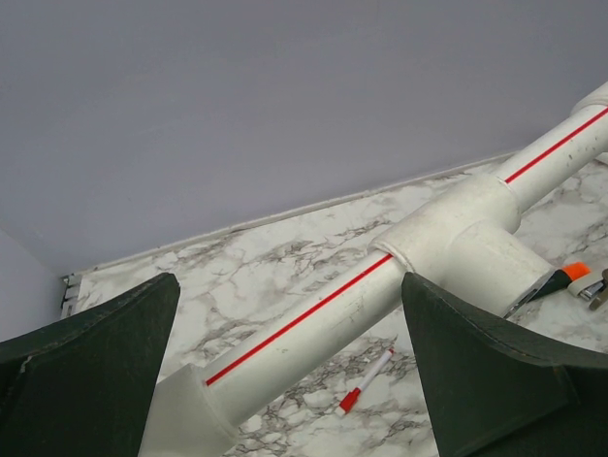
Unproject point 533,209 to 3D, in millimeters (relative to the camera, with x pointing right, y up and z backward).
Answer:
(392, 33, -639)

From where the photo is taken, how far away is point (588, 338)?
0.488 m

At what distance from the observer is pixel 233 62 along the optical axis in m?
0.510

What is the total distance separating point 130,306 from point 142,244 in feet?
2.167

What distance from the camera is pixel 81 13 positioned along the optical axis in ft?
1.425

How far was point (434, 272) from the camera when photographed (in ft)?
0.476

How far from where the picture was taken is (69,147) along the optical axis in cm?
55.1

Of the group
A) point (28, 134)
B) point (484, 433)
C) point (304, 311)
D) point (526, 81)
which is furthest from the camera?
point (526, 81)

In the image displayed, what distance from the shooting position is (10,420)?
0.066 metres

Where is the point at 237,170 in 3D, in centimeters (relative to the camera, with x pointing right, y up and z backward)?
(-11.3, 9.8, -64.2)

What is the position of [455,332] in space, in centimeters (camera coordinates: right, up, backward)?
(3.9, -2.7, -9.6)

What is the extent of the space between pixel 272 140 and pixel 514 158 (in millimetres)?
470

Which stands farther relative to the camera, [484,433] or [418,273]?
[418,273]

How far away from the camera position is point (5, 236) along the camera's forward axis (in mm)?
630

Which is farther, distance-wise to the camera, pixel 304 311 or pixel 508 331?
pixel 304 311

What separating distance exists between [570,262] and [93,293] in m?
0.792

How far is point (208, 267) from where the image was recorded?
0.676 meters

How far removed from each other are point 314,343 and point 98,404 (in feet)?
0.225

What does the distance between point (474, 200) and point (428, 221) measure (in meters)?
0.024

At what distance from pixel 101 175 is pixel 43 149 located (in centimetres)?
8.1

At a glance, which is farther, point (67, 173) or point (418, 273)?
point (67, 173)

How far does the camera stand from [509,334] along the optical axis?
8.5 centimetres

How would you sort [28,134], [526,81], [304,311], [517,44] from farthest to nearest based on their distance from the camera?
[526,81]
[517,44]
[28,134]
[304,311]
